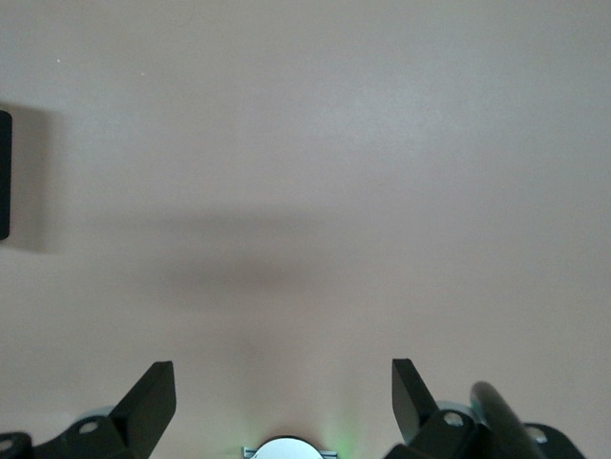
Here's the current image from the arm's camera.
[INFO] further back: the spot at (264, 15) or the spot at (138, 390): The spot at (264, 15).
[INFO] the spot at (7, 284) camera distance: 68 centimeters.
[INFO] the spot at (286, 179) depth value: 62 centimeters.
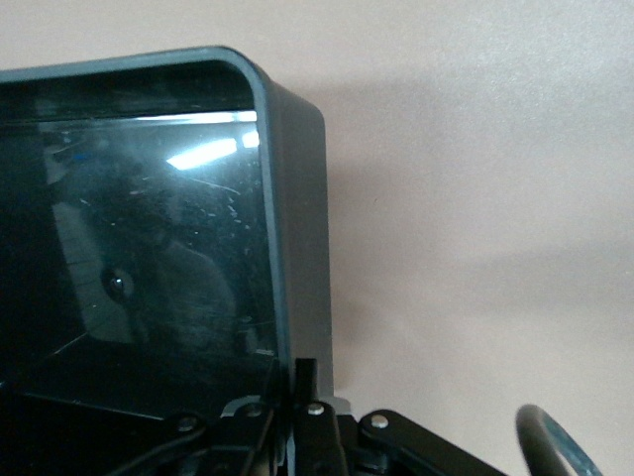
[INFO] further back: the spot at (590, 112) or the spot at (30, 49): The spot at (30, 49).
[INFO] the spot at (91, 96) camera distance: 17 centimeters.
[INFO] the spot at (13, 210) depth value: 26 centimeters.
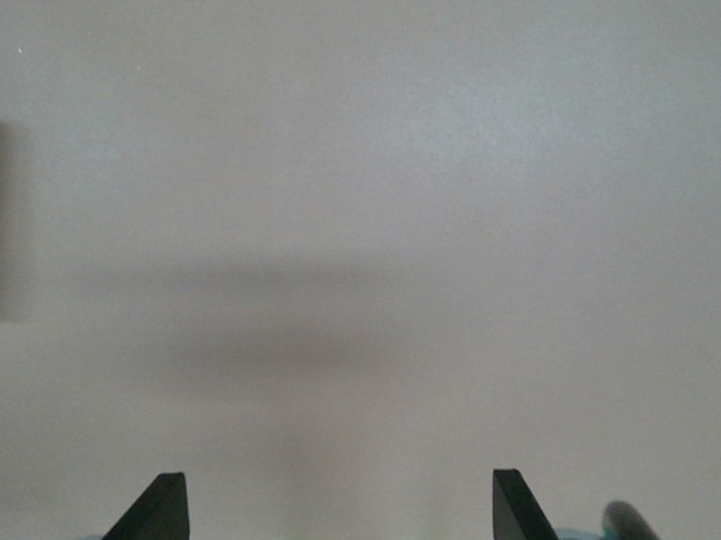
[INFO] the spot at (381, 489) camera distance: 68 centimeters.
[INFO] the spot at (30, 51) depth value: 62 centimeters.
